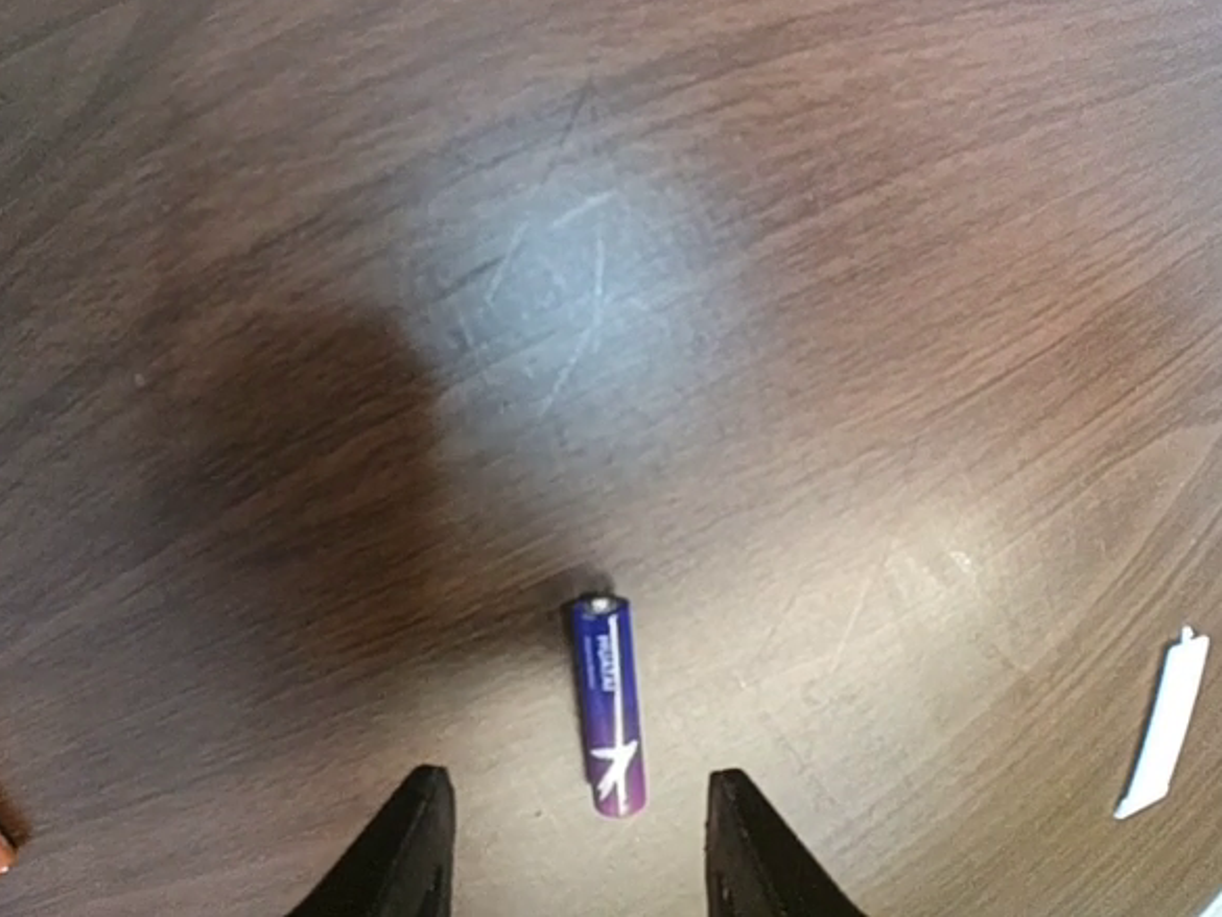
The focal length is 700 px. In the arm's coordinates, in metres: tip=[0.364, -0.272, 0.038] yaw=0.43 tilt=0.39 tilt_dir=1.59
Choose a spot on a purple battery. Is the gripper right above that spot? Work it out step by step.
Purple battery: at (602, 625)
Spot straight below the gripper: (551, 710)
Gap right in the picture: about 0.008 m
Gap up in the picture: about 0.020 m
Picture right, in the arm's axes = (cos(yaw), sin(yaw)) = (cos(0.43), sin(0.43)) = (0.909, 0.417)
Picture up, in the arm's axes = (-sin(yaw), cos(yaw)) = (-0.417, 0.909)
Move = gap right * picture right + gap up * picture up = 0.008 * (0.909, 0.417) + 0.020 * (-0.417, 0.909) = (-0.001, 0.022) m
Target = tip + move = (0.364, -0.272) + (-0.001, 0.022) = (0.363, -0.250) m
Length of the move = sqrt((-0.001)^2 + 0.022^2) = 0.022 m
Lined up (within 0.02 m)? 0.022 >= 0.02, so no
